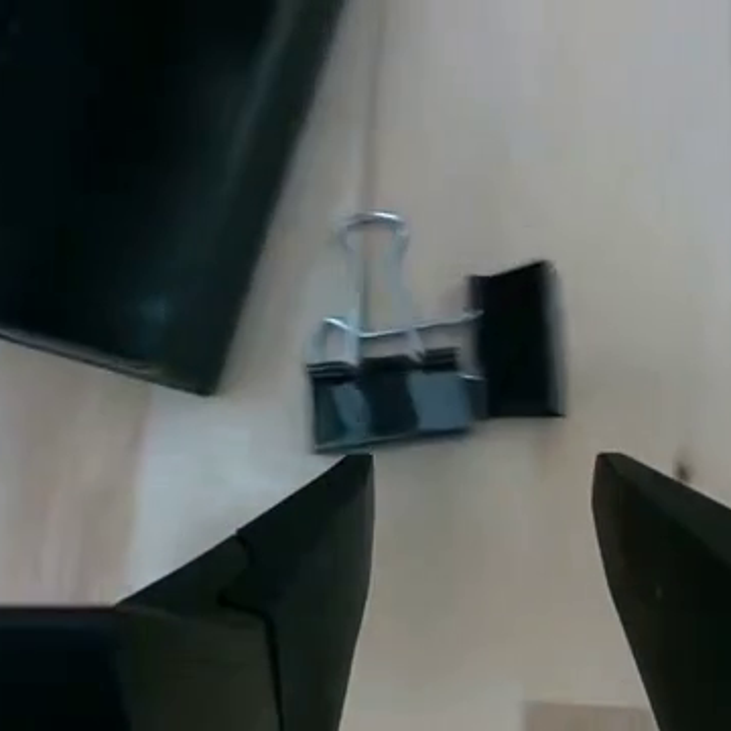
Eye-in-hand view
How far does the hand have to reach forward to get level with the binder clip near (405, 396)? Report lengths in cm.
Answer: That'd be 3 cm.
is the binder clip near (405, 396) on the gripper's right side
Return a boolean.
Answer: False
